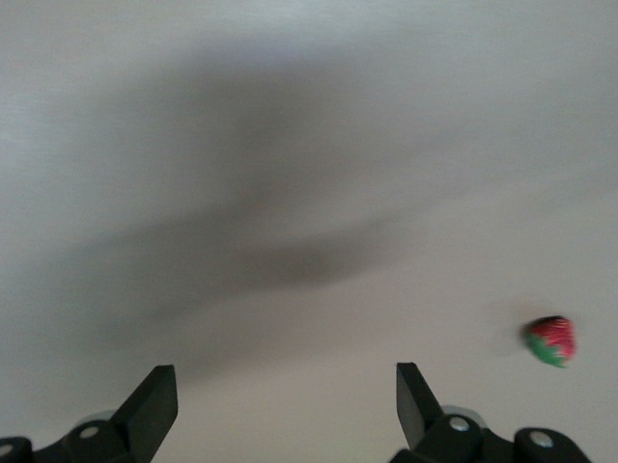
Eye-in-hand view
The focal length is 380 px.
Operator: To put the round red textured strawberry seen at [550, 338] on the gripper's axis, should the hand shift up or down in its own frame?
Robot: Down.
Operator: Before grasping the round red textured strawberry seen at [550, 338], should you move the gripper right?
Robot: Yes.
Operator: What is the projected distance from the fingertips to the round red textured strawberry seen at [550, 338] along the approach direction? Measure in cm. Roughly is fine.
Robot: 11 cm.
